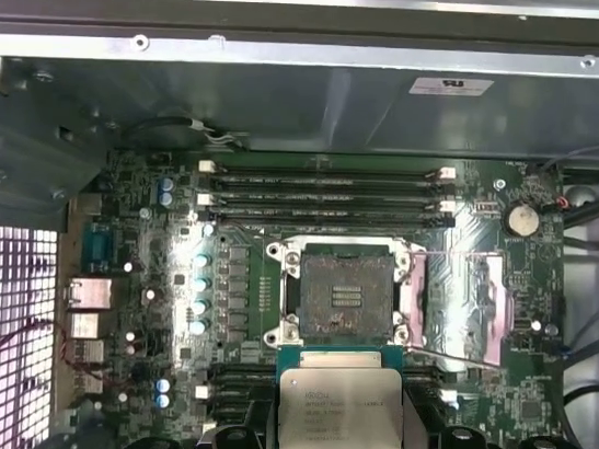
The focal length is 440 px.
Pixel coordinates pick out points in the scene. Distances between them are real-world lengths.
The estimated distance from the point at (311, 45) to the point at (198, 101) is 8.7 centimeters.
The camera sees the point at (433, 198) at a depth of 27.7 centimeters.
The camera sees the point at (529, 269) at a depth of 27.9 centimeters.
